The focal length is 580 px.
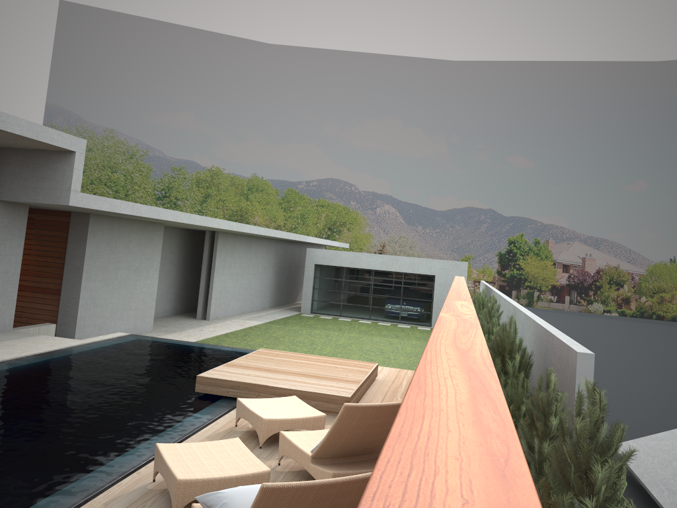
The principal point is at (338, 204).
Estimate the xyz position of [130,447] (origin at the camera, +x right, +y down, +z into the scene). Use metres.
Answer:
(-1.92, 2.24, 5.40)

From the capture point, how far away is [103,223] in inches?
525

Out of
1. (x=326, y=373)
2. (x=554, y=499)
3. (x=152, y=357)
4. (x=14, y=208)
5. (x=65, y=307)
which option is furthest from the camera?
(x=65, y=307)

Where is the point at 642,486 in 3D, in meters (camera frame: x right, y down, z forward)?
(4.26, 3.94, 8.18)

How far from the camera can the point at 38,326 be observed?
37.8ft

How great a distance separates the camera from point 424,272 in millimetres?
24052

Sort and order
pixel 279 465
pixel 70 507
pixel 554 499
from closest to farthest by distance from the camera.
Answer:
1. pixel 554 499
2. pixel 70 507
3. pixel 279 465

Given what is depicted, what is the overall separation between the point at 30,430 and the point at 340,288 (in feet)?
64.0

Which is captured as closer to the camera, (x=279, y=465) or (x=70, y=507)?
(x=70, y=507)

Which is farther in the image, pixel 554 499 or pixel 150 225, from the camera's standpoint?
pixel 150 225

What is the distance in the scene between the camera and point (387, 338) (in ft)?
63.1

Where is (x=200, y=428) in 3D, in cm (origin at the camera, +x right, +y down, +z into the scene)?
(-145, 236, 616)

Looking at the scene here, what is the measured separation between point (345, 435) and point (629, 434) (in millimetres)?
9824

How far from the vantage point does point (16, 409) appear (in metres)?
6.21

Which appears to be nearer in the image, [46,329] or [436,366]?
[436,366]

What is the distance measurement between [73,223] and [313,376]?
25.0ft

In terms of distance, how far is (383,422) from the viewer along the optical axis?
4.68 metres

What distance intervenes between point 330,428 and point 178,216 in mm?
9939

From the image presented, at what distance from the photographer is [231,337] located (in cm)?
1626

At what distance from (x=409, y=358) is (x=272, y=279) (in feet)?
37.0

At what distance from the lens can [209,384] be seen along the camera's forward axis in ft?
24.3

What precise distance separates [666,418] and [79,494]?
44.8ft

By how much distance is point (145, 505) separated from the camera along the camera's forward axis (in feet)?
13.9
